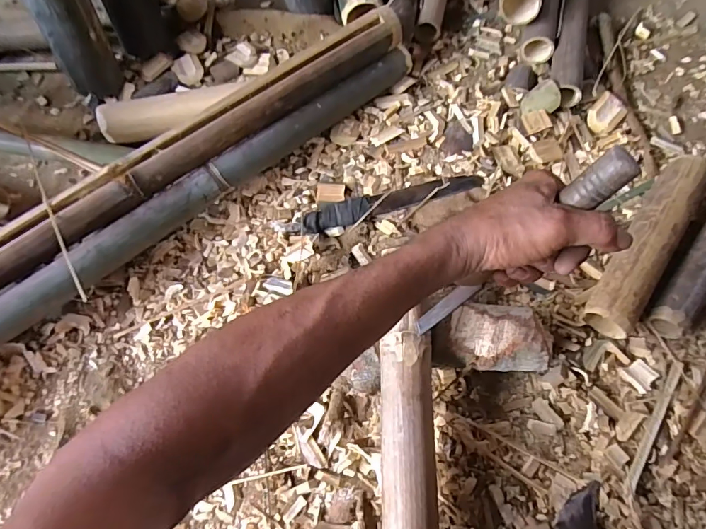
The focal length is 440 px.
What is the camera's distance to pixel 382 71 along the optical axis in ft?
2.11

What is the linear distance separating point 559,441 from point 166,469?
43.8cm

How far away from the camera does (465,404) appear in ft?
1.67

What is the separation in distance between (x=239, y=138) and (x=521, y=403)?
1.572 ft

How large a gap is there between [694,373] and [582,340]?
13.3 cm

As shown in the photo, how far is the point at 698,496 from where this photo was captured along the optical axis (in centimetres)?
45.8

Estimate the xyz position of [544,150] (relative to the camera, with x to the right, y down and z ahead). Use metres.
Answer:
(0.270, -0.160, 0.609)

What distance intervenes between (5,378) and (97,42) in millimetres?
457

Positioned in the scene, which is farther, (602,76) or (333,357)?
(602,76)

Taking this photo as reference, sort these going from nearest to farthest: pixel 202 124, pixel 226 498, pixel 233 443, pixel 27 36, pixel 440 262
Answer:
pixel 233 443
pixel 440 262
pixel 226 498
pixel 202 124
pixel 27 36

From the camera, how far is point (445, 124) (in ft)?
2.10

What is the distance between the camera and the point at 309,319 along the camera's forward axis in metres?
0.27

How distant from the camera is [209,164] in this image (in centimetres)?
56.8

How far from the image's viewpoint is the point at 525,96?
641mm

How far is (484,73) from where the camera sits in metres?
0.68

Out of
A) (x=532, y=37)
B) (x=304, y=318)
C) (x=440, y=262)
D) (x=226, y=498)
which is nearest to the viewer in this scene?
(x=304, y=318)

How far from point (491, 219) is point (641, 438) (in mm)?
370

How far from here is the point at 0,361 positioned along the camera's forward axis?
55.6 centimetres

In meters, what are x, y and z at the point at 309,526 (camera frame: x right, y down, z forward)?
(-0.046, 0.286, 0.481)

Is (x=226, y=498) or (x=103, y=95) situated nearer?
(x=226, y=498)

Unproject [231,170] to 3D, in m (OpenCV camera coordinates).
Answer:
(-0.155, -0.121, 0.585)

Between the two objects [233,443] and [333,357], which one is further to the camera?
[333,357]

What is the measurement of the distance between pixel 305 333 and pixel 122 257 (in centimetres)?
38.5
